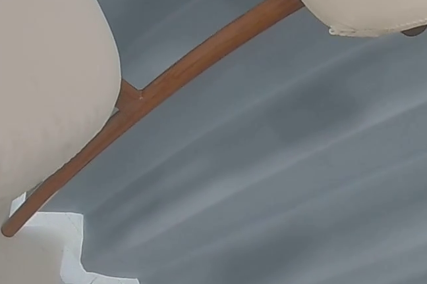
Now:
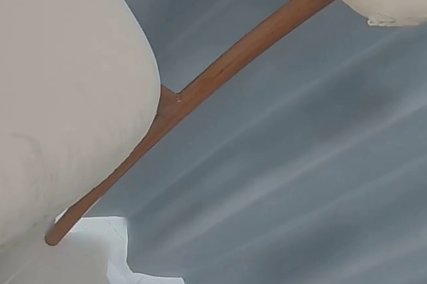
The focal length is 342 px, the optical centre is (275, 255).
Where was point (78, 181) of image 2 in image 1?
[22, 174]
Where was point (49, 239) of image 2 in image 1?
[5, 230]
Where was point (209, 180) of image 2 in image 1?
[170, 179]
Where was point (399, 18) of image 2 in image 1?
[361, 28]
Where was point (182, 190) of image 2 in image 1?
[142, 188]
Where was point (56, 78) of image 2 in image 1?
[9, 68]
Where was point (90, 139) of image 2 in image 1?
[39, 131]
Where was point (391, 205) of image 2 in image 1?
[349, 214]
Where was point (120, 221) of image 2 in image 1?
[77, 218]
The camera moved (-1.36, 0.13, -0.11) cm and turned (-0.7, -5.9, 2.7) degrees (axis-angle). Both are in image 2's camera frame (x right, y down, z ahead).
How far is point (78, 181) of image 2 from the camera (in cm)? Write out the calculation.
In image 1: (22, 174)
Lens distortion: too large to triangulate
Estimated depth ≈ 17.9 cm
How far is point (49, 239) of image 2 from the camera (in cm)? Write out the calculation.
In image 1: (5, 230)
Lens distortion: too large to triangulate
Estimated depth ≈ 55.0 cm
